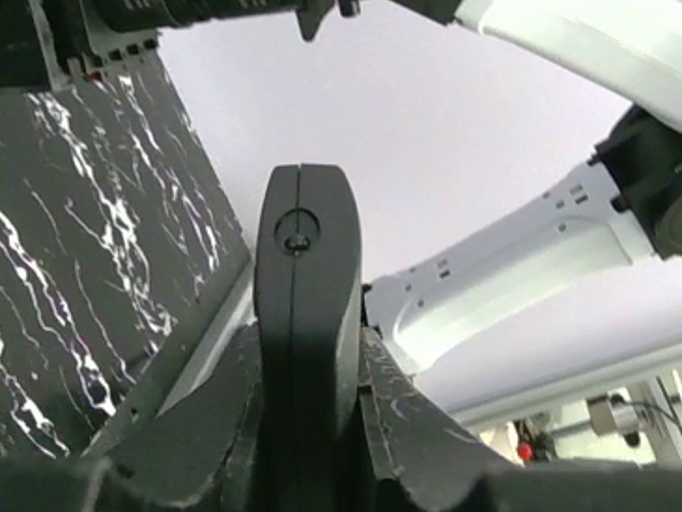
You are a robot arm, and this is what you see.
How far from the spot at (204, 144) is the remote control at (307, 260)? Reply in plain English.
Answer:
Somewhere around 71.6 centimeters.
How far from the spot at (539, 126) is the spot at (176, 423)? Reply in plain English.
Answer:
Somewhere around 77.2 centimeters.
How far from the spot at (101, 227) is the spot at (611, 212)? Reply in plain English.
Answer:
Somewhere around 34.2 centimeters.
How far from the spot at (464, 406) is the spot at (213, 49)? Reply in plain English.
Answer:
Somewhere around 53.3 centimeters.
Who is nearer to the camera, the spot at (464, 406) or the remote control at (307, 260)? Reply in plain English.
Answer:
The closer one is the remote control at (307, 260).
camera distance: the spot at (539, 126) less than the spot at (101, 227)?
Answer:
no
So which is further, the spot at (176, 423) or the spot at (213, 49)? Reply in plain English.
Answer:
I think the spot at (213, 49).
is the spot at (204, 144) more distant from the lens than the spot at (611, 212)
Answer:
yes
